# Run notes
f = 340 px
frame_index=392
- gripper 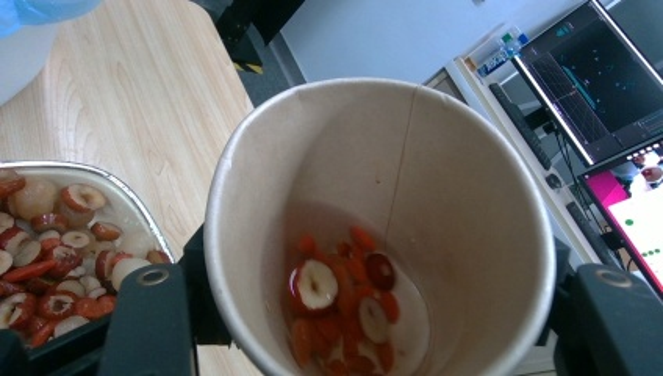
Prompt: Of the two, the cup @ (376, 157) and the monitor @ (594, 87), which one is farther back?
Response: monitor

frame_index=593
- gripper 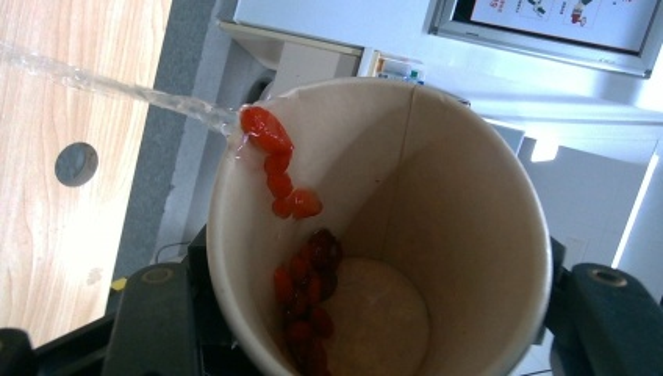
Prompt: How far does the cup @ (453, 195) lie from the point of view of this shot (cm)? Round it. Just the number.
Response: 10

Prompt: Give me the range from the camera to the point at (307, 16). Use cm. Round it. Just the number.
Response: 143

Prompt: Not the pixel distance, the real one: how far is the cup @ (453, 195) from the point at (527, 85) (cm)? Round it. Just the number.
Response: 148

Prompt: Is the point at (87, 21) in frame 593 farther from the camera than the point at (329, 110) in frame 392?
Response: yes

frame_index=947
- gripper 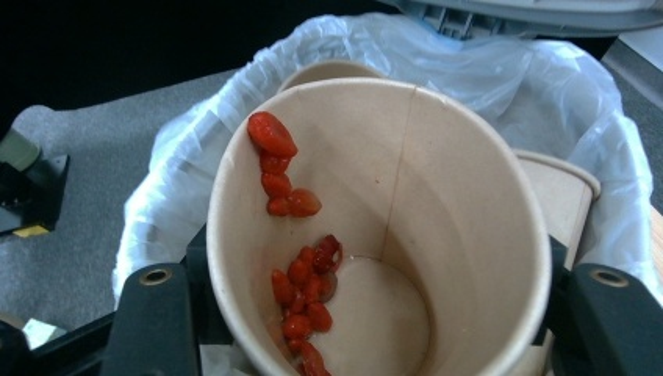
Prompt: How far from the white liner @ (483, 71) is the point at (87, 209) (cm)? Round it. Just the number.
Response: 135

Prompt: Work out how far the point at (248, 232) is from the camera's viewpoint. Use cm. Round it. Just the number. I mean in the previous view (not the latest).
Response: 9

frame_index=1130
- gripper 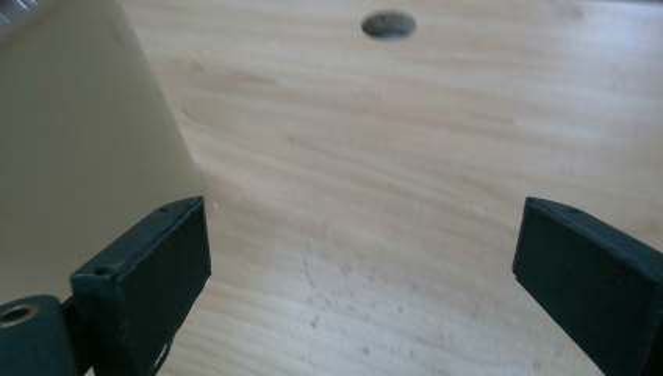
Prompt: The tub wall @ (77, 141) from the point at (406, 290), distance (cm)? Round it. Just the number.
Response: 16

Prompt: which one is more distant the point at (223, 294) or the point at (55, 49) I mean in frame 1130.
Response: point at (223, 294)

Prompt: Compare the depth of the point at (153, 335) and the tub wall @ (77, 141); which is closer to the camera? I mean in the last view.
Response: point at (153, 335)

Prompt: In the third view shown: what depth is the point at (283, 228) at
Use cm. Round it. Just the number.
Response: 12

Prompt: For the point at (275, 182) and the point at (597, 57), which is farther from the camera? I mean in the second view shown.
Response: point at (597, 57)

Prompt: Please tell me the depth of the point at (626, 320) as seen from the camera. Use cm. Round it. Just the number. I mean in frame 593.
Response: 5

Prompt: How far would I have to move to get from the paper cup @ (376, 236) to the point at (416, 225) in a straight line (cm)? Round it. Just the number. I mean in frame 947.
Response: 3

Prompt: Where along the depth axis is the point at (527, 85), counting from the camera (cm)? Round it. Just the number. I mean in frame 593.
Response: 132

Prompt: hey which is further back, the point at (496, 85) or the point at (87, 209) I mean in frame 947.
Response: point at (87, 209)

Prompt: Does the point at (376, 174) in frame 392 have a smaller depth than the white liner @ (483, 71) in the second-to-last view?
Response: yes

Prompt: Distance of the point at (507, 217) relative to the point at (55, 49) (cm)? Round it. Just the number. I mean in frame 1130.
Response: 21

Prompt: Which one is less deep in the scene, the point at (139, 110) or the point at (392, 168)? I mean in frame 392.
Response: point at (392, 168)

